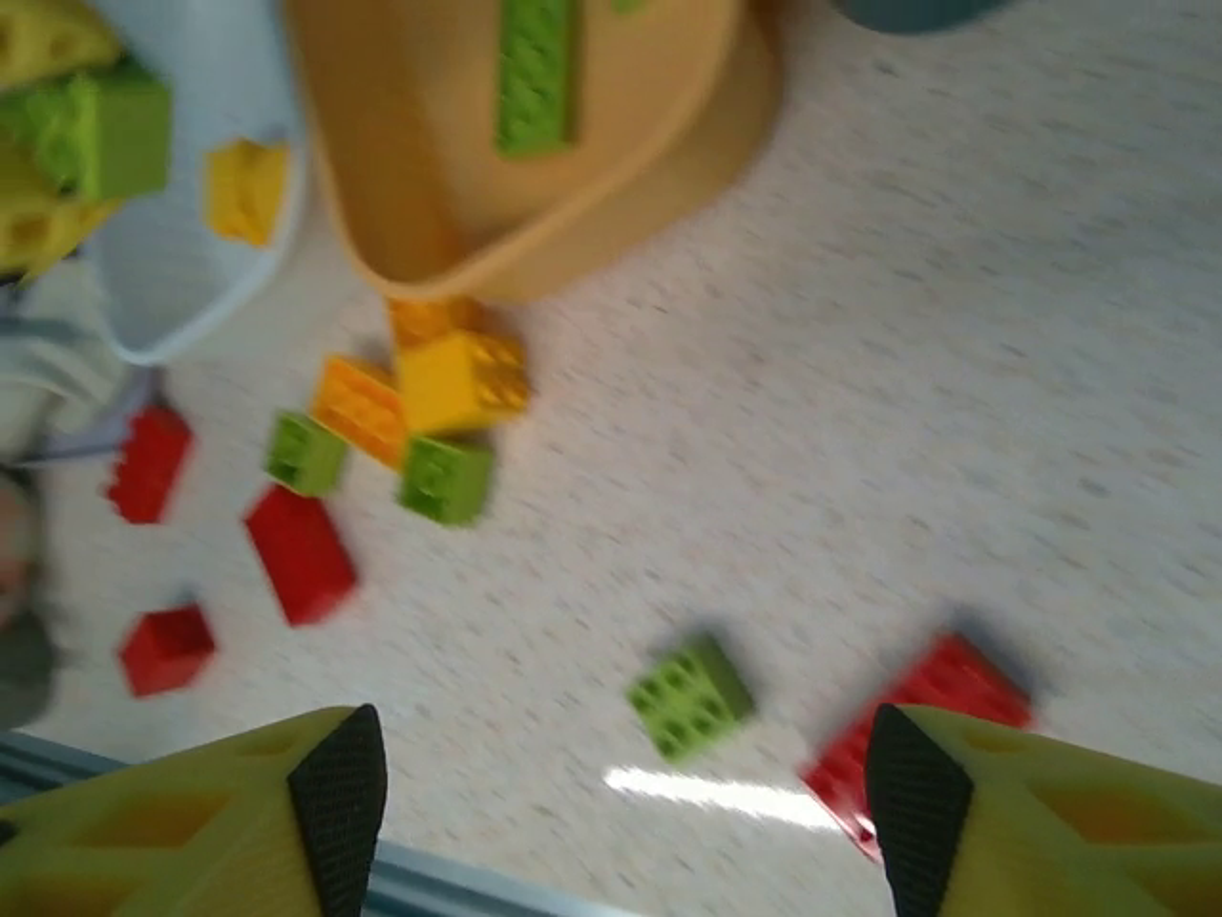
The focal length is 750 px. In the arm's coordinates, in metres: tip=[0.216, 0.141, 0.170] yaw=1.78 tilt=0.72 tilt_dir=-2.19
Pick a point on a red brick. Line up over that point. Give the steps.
Red brick: at (948, 675)
Where the gripper would land: (889, 598)
Error right in the picture ≈ 0.020 m
Error up in the picture ≈ -0.018 m
Picture right, in the arm's axes = (cos(yaw), sin(yaw)) = (cos(1.78), sin(1.78)) = (-0.208, 0.978)
Picture up, in the arm's axes = (-sin(yaw), cos(yaw)) = (-0.978, -0.208)
Move = error right · picture right + error up · picture up = 0.020 · (-0.208, 0.978) + (-0.018) · (-0.978, -0.208) = (0.013, 0.023) m
Target = tip + move = (0.216, 0.141) + (0.013, 0.023) = (0.229, 0.164) m
Distance to move = √(0.013² + 0.023²) = 0.026 m
Lined up already (within 0.02 m)? 0.026 ≥ 0.02, so no
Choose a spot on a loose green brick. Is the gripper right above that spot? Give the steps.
Loose green brick: at (692, 698)
Where the gripper would land: (889, 598)
Error right in the picture ≈ -0.058 m
Error up in the picture ≈ -0.034 m
Picture right, in the arm's axes = (cos(yaw), sin(yaw)) = (cos(1.78), sin(1.78)) = (-0.208, 0.978)
Picture up, in the arm's axes = (-sin(yaw), cos(yaw)) = (-0.978, -0.208)
Move = error right · picture right + error up · picture up = -0.058 · (-0.208, 0.978) + (-0.034) · (-0.978, -0.208) = (0.045, -0.050) m
Target = tip + move = (0.216, 0.141) + (0.045, -0.050) = (0.261, 0.091) m
Distance to move = √(0.045² + (-0.050)²) = 0.067 m
Lined up (within 0.02 m)? 0.067 ≥ 0.02, so no
